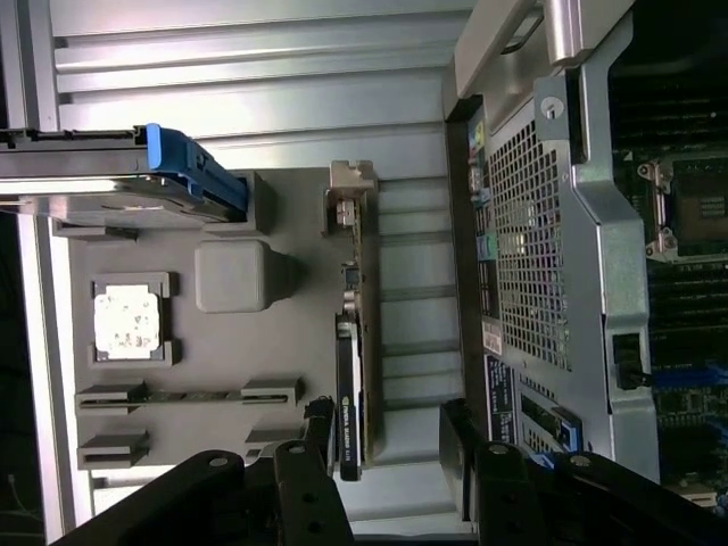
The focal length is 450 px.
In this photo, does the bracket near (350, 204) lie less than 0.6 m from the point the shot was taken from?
yes
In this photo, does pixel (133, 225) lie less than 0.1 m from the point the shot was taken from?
no
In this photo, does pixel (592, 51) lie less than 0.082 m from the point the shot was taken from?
no
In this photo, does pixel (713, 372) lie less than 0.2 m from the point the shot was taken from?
no
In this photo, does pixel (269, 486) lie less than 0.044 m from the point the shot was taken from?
no
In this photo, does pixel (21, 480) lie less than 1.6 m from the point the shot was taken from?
yes
